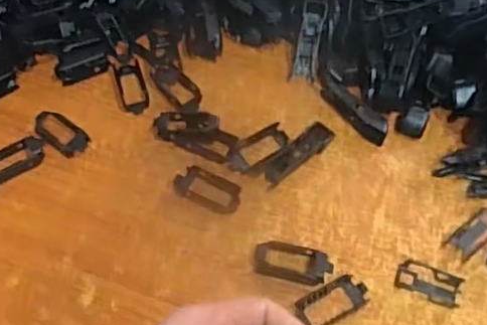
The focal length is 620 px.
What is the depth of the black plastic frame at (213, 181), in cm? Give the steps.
Edge pixels: (176, 175), (239, 205)
True size ≈ 5.1 cm
Size in the image = sqrt((239 - 176)^2 + (205 - 175)^2) = 70 px
Distance = focal length * true size / size in the image = 620 * 5.1 / 70 = 45.2 cm
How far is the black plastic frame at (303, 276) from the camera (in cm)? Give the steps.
Edge pixels: (253, 254), (333, 271)
True size ≈ 5.4 cm
Size in the image = sqrt((333 - 253)^2 + (271 - 254)^2) = 82 px
Distance = focal length * true size / size in the image = 620 * 5.4 / 82 = 40.8 cm
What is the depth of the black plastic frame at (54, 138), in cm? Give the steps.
Edge pixels: (36, 116), (84, 150)
True size ≈ 4.7 cm
Size in the image = sqrt((84 - 36)^2 + (150 - 116)^2) = 59 px
Distance = focal length * true size / size in the image = 620 * 4.7 / 59 = 49.4 cm
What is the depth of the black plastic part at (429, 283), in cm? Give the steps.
Edge pixels: (396, 269), (458, 294)
True size ≈ 4.3 cm
Size in the image = sqrt((458 - 396)^2 + (294 - 269)^2) = 67 px
Distance = focal length * true size / size in the image = 620 * 4.3 / 67 = 39.8 cm
